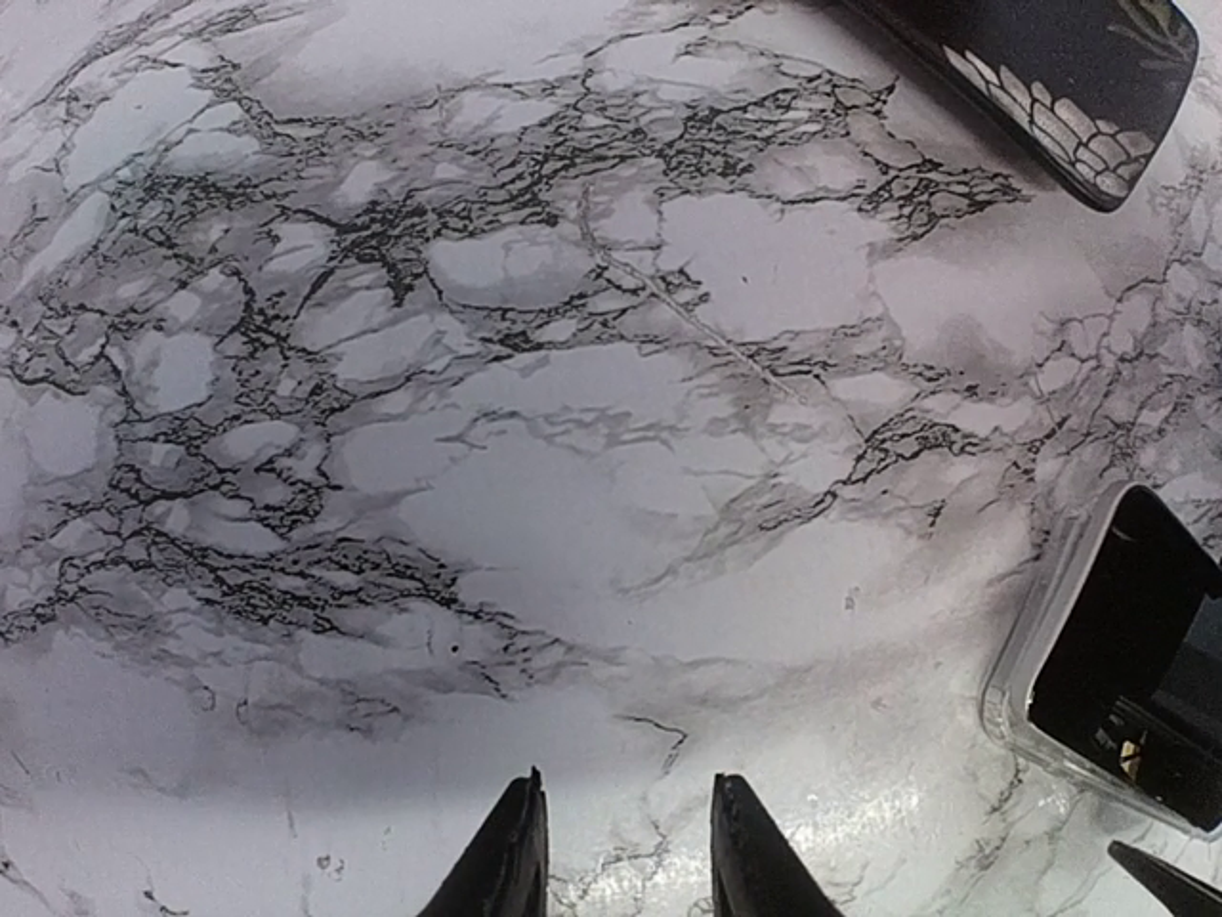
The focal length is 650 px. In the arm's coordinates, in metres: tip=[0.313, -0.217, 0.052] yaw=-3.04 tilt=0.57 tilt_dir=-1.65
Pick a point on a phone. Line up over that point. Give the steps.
Phone: at (1104, 682)
Where the gripper would land: (607, 732)
Gap right in the image ≈ 0.131 m
Gap up in the image ≈ 0.000 m
Image right, in the arm's axes = (cos(yaw), sin(yaw)) = (cos(-3.04), sin(-3.04)) = (-0.995, -0.101)
Image up, in the arm's axes = (-sin(yaw), cos(yaw)) = (0.101, -0.995)
Move = gap right * image right + gap up * image up = 0.131 * (-0.995, -0.101) + 0.000 * (0.101, -0.995) = (-0.130, -0.013) m
Target = tip + move = (0.313, -0.217) + (-0.130, -0.013) = (0.183, -0.230) m
Length of the move = sqrt((-0.130)^2 + (-0.013)^2) = 0.131 m
Lined up before moving (within 0.02 m)? 0.131 >= 0.02, so no
